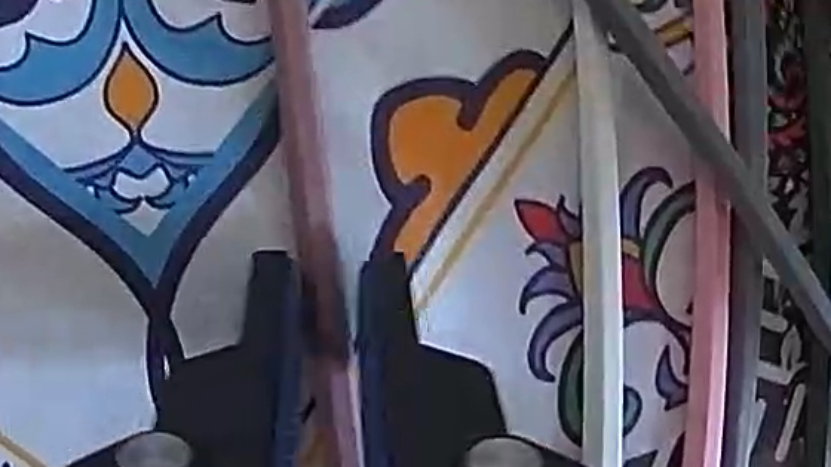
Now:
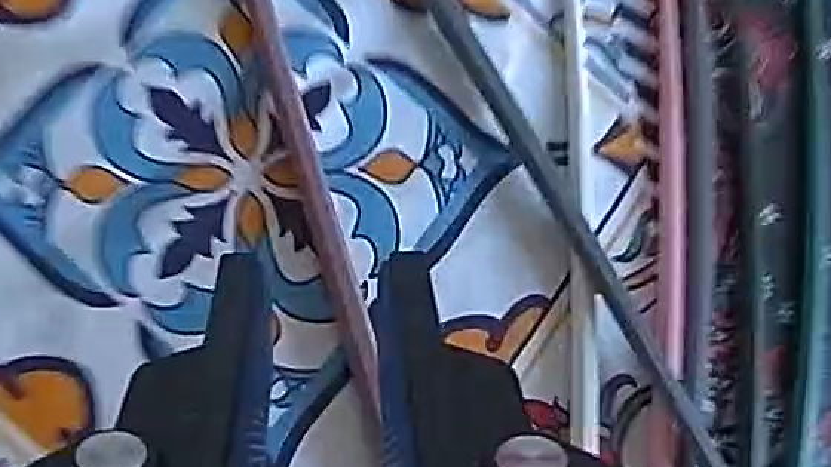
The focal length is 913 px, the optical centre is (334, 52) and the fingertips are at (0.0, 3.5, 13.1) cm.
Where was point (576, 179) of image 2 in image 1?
out of view
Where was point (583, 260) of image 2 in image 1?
[592, 2]
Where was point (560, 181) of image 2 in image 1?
out of view
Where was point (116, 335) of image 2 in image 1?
out of view
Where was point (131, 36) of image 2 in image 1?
out of view
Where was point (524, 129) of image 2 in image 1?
out of view
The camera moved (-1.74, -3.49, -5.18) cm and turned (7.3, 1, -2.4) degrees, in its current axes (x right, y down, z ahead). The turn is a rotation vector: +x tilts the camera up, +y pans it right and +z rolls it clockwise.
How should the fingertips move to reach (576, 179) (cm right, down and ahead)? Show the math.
Same point in image 1: out of view, so can't triangulate
Estimated depth ≈ 20.3 cm
Right of the camera ≈ 5.6 cm
Down from the camera ≈ 2.9 cm
From the fingertips = (right, down, depth) - fingertips = (5.6, 2.9, 20.3) - (0.0, 3.5, 13.1) = (5.6, -0.6, 7.2) cm
Between the fingers? no
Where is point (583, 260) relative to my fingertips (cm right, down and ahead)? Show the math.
Same point in image 1: (592, 2)
Lens distortion: too large to triangulate
Estimated depth ≈ 19.1 cm
Right of the camera ≈ 5.5 cm
Down from the camera ≈ 4.6 cm
From the fingertips = (right, down, depth) - fingertips = (5.5, 4.6, 19.1) - (0.0, 3.5, 13.1) = (5.5, 1.1, 6.0) cm
Between the fingers? no
